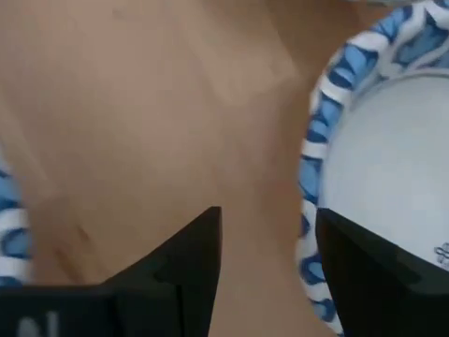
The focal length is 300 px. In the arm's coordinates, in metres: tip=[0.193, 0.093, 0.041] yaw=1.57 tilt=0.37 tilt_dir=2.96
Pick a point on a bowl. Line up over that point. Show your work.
Bowl: at (425, 150)
Going straight down, the gripper lands at: (260, 203)
Error right in the picture: about 0.093 m
Error up in the picture: about 0.030 m
Picture right, in the arm's axes = (cos(yaw), sin(yaw)) = (cos(1.57), sin(1.57)) = (0.001, 1.000)
Picture up, in the arm's axes = (-sin(yaw), cos(yaw)) = (-1.000, 0.001)
Move = error right * picture right + error up * picture up = 0.093 * (0.001, 1.000) + 0.030 * (-1.000, 0.001) = (-0.030, 0.093) m
Goal = tip + move = (0.193, 0.093) + (-0.030, 0.093) = (0.163, 0.186) m
Length of the move = sqrt((-0.030)^2 + 0.093^2) = 0.098 m
Already lined up (within 0.02 m)? 0.098 >= 0.02, so no
